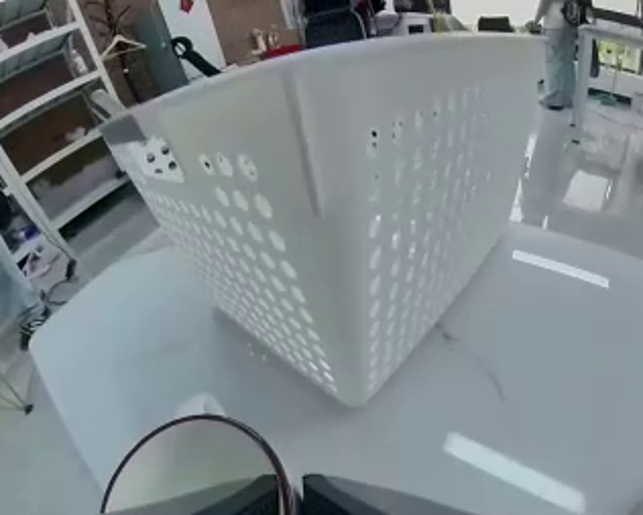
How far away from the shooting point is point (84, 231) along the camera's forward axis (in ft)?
7.090

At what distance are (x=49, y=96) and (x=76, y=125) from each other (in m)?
0.725

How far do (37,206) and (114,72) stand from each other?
5.001 feet

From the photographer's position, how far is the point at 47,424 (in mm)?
739

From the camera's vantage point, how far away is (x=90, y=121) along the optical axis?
2506 millimetres

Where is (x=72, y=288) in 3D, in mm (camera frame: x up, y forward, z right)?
(-112, 1492, -1450)

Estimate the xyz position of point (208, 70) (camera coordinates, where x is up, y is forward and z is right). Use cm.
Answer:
(159.9, 240.3, -89.7)

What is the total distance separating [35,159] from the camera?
7.116ft

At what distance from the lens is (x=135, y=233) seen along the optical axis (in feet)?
6.013

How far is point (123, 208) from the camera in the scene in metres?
2.288

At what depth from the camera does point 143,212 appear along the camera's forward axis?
2.082 m

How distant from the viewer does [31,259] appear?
1780 mm

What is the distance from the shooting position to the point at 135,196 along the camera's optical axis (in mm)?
2442

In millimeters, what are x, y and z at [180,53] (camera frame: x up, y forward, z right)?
(1799, 2378, -1152)
